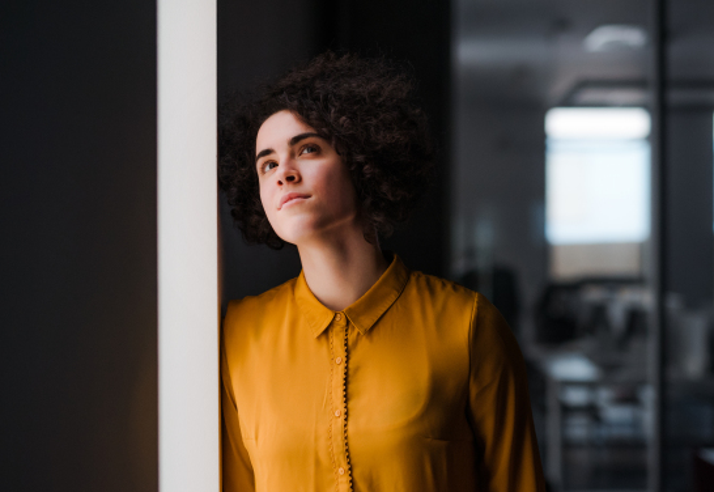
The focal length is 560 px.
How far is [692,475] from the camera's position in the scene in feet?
9.58

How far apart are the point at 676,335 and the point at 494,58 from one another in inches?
75.8

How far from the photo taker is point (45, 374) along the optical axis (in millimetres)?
608

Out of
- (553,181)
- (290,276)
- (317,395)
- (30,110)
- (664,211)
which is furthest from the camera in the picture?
(553,181)

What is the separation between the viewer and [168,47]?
2.24ft

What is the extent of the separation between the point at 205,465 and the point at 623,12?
3.05 meters

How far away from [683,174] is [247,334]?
2735 millimetres

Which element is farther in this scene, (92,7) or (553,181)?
(553,181)

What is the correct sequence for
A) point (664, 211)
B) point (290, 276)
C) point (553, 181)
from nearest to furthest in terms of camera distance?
point (290, 276), point (664, 211), point (553, 181)

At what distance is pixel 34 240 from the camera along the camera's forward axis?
0.61 m

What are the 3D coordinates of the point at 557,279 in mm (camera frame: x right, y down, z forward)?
(1213, 201, 3354)

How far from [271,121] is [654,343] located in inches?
100

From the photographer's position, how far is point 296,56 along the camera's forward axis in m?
0.86

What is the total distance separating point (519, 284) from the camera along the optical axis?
133 inches

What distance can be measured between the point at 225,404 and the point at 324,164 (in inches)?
14.3

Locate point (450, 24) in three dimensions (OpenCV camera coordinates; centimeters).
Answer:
(18, -42, 104)

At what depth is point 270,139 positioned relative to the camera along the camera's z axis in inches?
29.2

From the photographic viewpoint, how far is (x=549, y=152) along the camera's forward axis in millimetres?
3376

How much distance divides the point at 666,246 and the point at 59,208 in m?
2.71

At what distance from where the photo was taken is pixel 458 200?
3.58 m

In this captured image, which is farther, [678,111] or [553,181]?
[553,181]

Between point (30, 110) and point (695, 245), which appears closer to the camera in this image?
point (30, 110)

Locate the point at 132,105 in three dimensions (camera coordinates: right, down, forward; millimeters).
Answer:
(-270, -169, 671)
